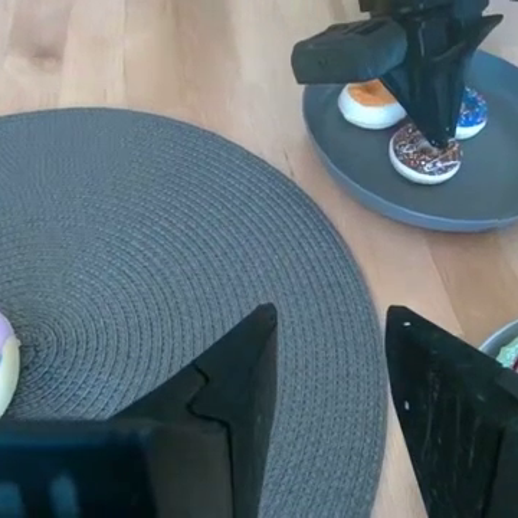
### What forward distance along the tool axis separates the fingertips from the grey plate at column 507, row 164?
The grey plate at column 507, row 164 is 23.8 centimeters ahead.

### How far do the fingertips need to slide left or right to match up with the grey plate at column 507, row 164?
Something like 14.2 centimeters right.

